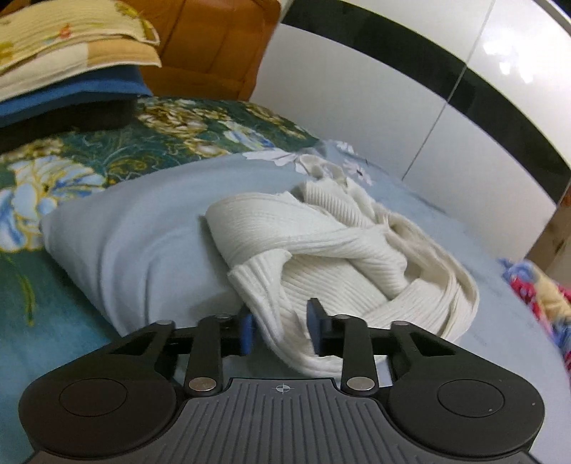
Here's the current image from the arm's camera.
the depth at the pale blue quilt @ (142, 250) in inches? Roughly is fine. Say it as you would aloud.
seven inches
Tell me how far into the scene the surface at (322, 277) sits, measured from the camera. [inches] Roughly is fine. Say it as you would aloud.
seven inches
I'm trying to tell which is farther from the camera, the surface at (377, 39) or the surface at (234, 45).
the surface at (377, 39)
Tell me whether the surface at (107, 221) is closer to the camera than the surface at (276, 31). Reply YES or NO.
YES
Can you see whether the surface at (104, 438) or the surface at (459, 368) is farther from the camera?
the surface at (459, 368)
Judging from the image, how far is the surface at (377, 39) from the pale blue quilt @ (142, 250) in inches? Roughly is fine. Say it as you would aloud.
sixty-two inches
